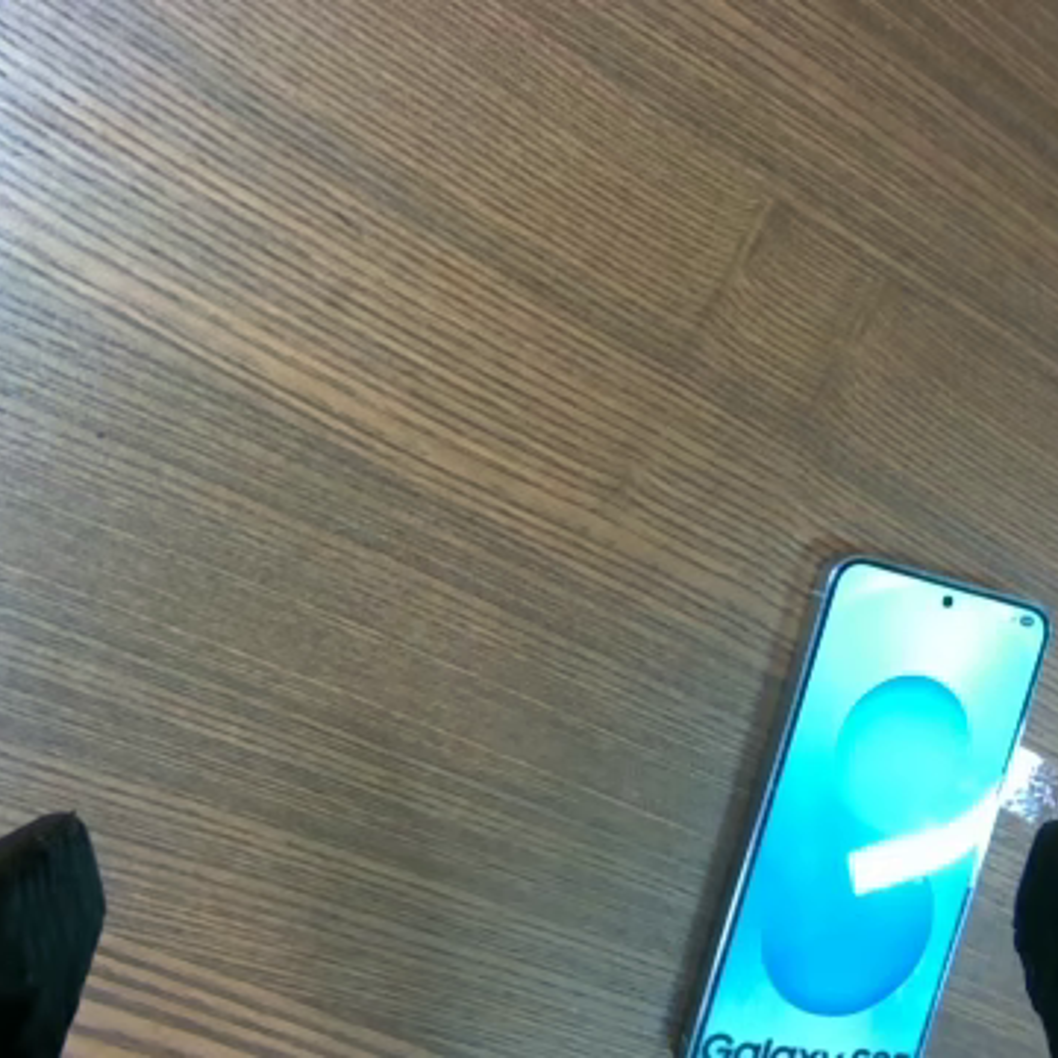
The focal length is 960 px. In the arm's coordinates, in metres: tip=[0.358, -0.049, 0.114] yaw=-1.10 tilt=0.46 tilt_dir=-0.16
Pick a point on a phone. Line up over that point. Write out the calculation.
Phone: at (877, 812)
Going straight down, the gripper lands at: (412, 626)
Offset right in the picture ~ 0.119 m
Offset up in the picture ~ -0.054 m
Picture right, in the arm's axes = (cos(yaw), sin(yaw)) = (cos(-1.10), sin(-1.10)) = (0.454, -0.891)
Picture up, in the arm's axes = (-sin(yaw), cos(yaw)) = (0.891, 0.454)
Move = offset right * picture right + offset up * picture up = 0.119 * (0.454, -0.891) + (-0.054) * (0.891, 0.454) = (0.006, -0.131) m
Goal = tip + move = (0.358, -0.049) + (0.006, -0.131) = (0.364, -0.180) m
Distance to move = sqrt(0.006**2 + (-0.131)**2) = 0.131 m
Lined up already (within 0.02 m)? 0.131 >= 0.02, so no
